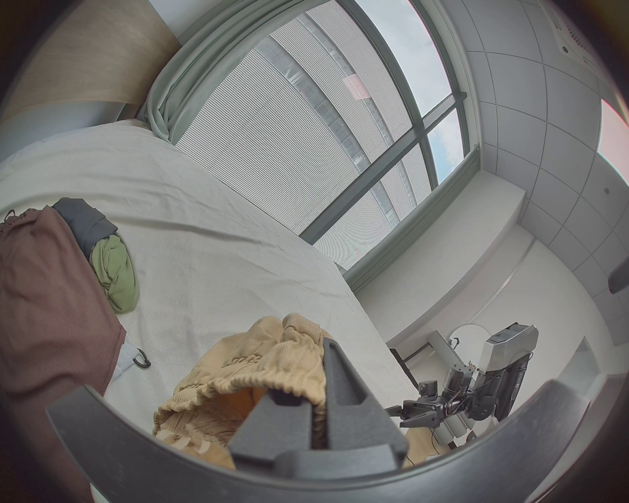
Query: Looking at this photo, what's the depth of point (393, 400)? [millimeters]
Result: 546
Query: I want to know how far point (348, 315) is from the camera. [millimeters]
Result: 933
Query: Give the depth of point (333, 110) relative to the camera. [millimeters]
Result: 1008
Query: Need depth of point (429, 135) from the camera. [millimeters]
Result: 1315
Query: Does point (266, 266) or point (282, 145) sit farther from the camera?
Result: point (282, 145)
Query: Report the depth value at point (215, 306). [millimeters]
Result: 346
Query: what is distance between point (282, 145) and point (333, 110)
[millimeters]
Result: 469
